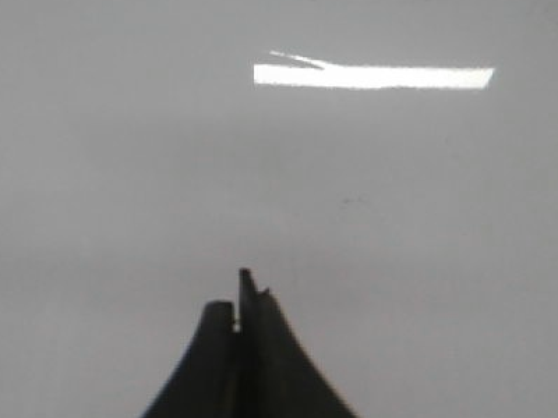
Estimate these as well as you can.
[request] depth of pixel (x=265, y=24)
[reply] ~33.0 centimetres
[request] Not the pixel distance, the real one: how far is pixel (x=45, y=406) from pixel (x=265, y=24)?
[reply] ~23.3 centimetres
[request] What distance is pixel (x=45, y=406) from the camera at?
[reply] ~37.2 centimetres
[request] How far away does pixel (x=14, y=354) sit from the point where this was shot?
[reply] ~36.8 centimetres
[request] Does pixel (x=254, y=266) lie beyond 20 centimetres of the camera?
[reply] yes
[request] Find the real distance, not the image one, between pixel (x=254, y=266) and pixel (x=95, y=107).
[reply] ~11.5 centimetres
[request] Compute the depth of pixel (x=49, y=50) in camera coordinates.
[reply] ~34.0 centimetres
